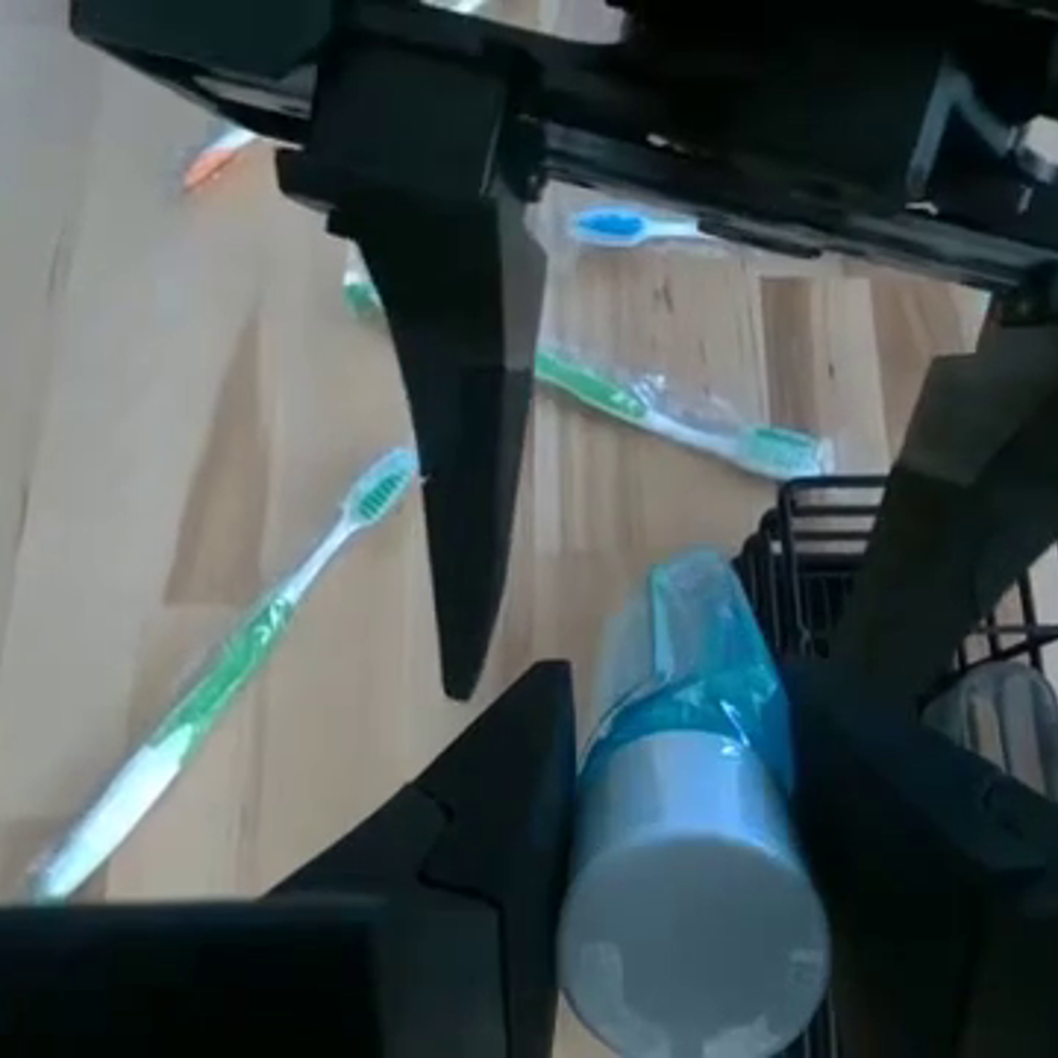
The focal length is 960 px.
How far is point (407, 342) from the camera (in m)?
0.13
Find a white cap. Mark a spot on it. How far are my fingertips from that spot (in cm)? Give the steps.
Where the fingertips would meet: pixel (687, 690), depth ≈ 10.9 cm
White cap: pixel (697, 936), depth ≈ 7.3 cm
Forward = object depth - fingertip depth = 7.3 - 10.9 = -3.6 cm
Right of the fingertips ≈ -0.3 cm
Down from the fingertips ≈ 1.3 cm
Total distance = √(forward² + right² + down²) = √((-3.6)² + (-0.3)² + 1.3²) = 3.8 cm
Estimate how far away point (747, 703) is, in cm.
9.6
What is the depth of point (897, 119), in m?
0.11
